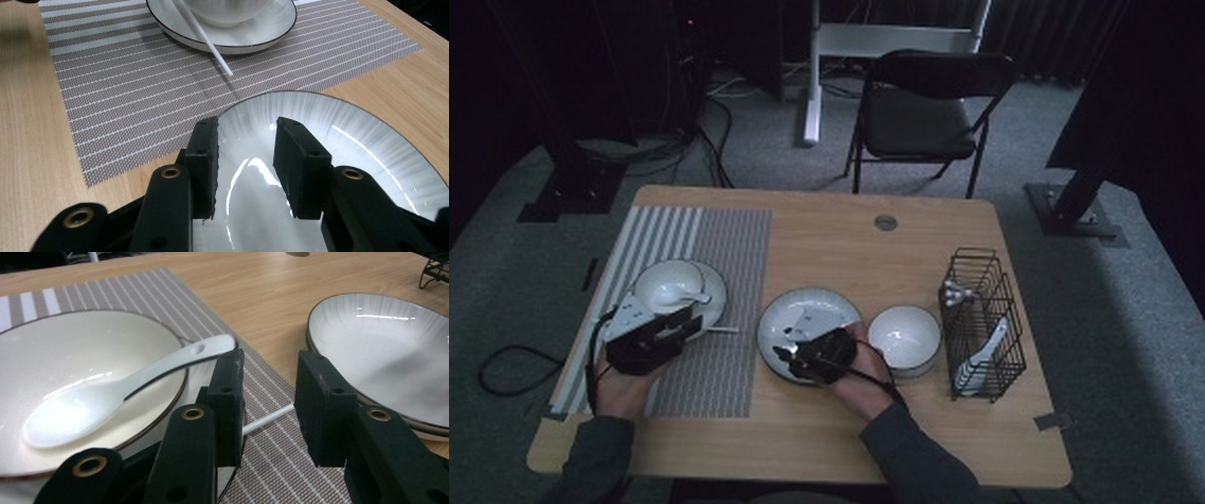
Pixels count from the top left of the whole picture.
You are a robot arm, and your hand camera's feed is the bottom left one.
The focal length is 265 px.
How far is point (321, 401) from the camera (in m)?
0.078
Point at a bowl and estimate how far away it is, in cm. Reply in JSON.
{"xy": [79, 378], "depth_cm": 17.4}
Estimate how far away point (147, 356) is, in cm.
17.7
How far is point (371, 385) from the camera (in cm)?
23.2
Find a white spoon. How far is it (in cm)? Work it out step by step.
Pixel: (114, 395)
Edge pixels: (26, 440), (213, 335)
Apparent size = sqrt((213 - 26)^2 + (440 - 335)^2) = 214 px
Physical size ≈ 11.3 cm
Depth = focal length * physical size / apparent size = 265 * 11.3 / 214 = 14.0 cm
